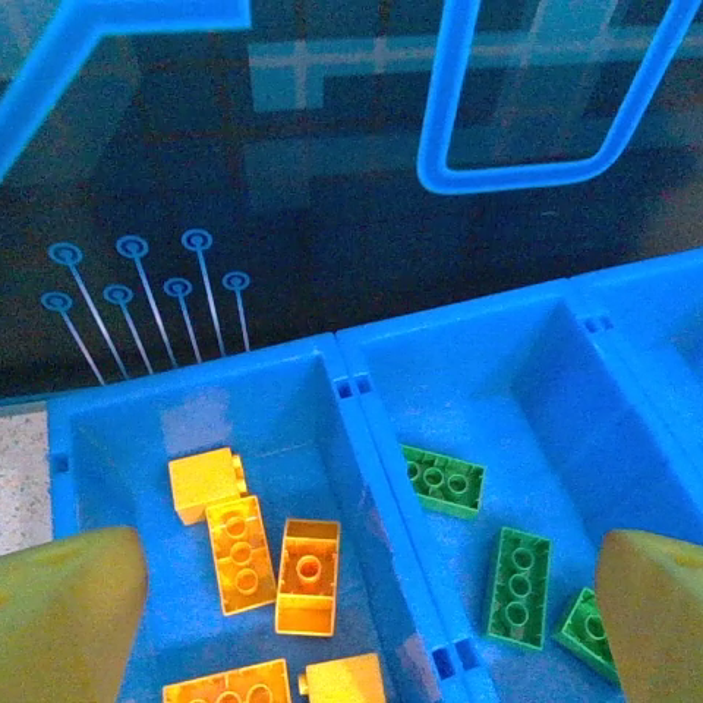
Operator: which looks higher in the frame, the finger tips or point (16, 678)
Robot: the finger tips
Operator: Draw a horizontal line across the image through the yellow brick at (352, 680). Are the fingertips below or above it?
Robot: above
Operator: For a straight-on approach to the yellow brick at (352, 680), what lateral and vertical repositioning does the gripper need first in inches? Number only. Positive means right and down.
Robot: [-0.3, +8.5]
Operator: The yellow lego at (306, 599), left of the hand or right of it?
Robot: left
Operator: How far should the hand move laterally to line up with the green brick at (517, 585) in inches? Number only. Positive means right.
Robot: +3.6
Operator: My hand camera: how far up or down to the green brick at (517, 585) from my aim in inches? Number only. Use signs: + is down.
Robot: +8.2
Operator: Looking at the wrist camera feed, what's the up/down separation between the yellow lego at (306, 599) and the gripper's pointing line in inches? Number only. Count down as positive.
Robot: +7.3
